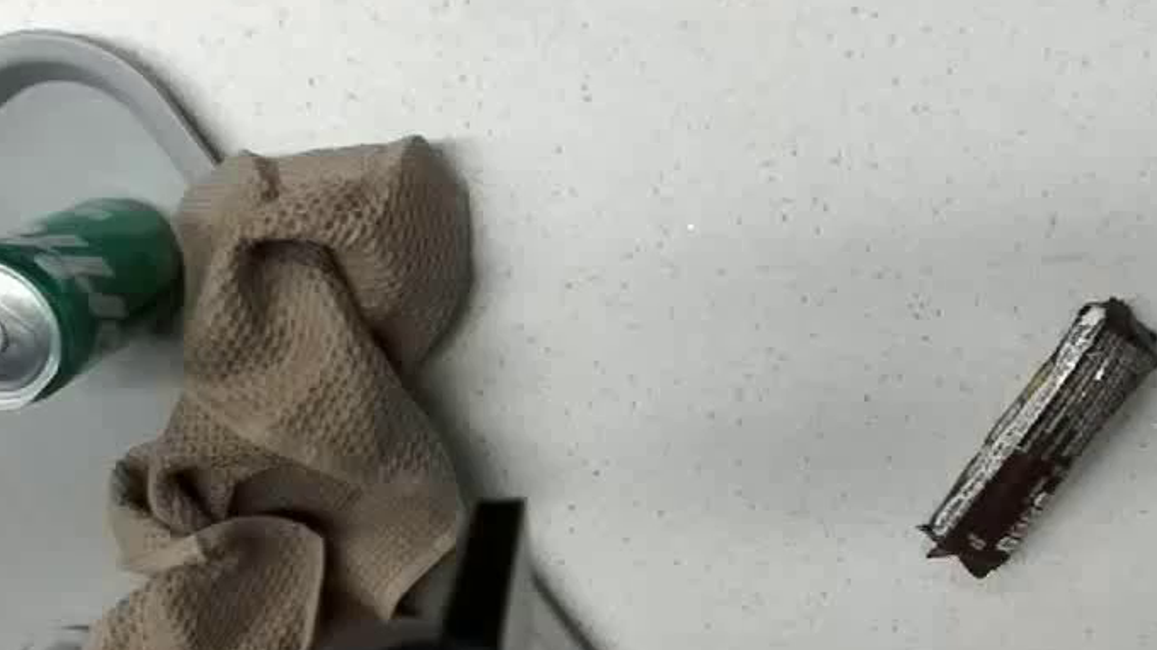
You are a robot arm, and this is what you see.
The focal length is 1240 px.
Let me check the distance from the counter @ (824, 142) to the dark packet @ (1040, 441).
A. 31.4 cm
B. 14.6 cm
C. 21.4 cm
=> B
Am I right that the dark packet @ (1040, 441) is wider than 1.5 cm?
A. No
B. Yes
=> B
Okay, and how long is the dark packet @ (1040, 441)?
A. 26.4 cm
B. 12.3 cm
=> B
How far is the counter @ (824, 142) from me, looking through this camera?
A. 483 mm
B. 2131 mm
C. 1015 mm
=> A
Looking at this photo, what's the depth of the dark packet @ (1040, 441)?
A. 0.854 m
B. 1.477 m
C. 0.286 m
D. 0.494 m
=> D
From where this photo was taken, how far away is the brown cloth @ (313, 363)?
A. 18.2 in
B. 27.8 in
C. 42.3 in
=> A
